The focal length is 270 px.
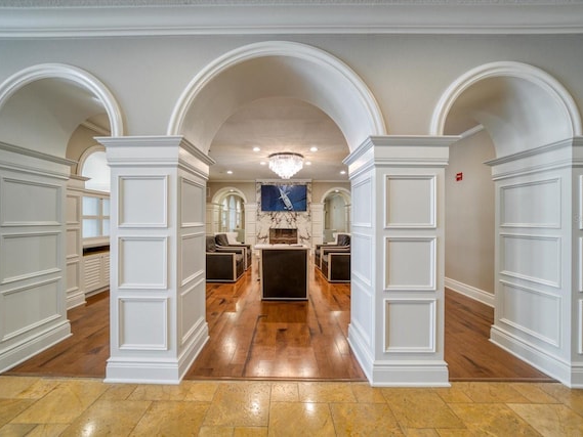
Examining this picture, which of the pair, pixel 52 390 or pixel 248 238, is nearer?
pixel 52 390

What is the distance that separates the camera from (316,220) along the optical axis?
10113 mm

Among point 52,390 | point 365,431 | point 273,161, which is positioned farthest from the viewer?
point 273,161

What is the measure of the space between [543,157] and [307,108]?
2.62 meters

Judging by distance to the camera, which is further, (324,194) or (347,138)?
(324,194)

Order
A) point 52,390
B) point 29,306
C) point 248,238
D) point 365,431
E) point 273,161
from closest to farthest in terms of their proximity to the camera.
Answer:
point 365,431 → point 52,390 → point 29,306 → point 273,161 → point 248,238

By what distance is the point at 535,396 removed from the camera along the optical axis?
83.2 inches

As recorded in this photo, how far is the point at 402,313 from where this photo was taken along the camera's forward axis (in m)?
2.27

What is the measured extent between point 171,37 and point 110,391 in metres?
2.94

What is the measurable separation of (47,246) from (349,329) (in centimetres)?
336

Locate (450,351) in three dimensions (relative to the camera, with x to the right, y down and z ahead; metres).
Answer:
(1.61, 1.36, 2.78)

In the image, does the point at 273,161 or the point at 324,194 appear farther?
the point at 324,194

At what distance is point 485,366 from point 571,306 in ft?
2.80

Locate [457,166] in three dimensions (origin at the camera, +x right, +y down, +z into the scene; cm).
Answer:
(306, -97, 506)

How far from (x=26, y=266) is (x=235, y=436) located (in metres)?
2.54

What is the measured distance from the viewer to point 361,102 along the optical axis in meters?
2.27

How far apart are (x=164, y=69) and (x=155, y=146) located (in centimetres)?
69

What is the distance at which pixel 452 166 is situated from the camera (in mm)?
5216

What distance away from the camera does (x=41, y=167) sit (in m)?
2.68

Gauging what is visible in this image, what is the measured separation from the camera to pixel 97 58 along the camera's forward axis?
227 cm

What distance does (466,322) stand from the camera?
140 inches

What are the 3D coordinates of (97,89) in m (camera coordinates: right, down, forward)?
(-1.63, -1.08, 2.22)

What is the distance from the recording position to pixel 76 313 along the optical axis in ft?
12.2
